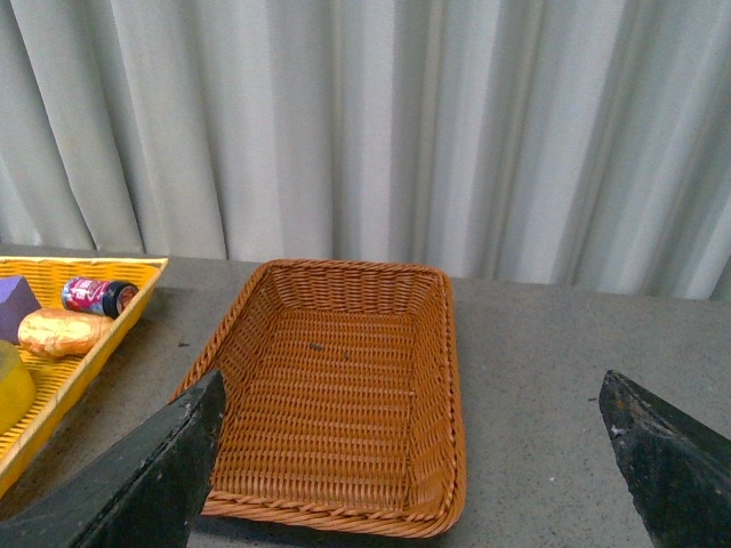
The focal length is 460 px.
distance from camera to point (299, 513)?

11.8 inches.

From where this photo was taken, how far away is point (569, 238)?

26.0 inches.

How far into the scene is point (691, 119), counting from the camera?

21.6 inches.

